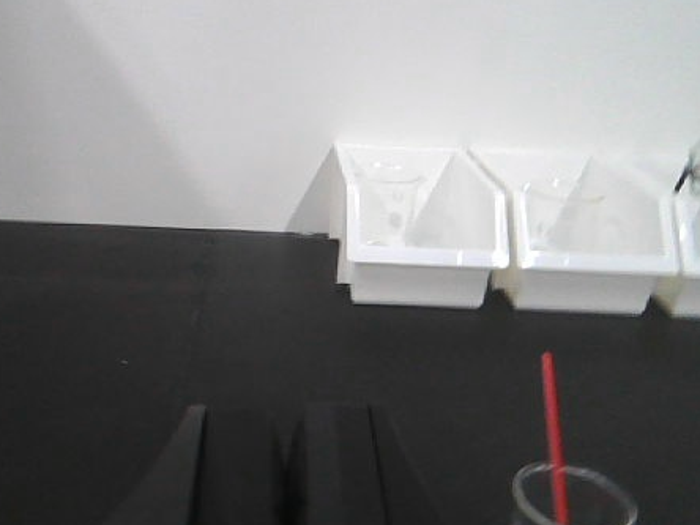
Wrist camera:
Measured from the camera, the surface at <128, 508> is 8.8 centimetres away.
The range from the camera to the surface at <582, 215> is 77.6 centimetres.
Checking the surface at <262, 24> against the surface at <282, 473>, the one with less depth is the surface at <282, 473>.
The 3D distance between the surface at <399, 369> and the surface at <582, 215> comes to 26.1 centimetres.
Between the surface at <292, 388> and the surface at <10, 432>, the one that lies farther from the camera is the surface at <292, 388>.
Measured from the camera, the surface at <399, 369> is 64.8 centimetres away.
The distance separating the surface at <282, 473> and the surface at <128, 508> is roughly 2.1 centimetres.
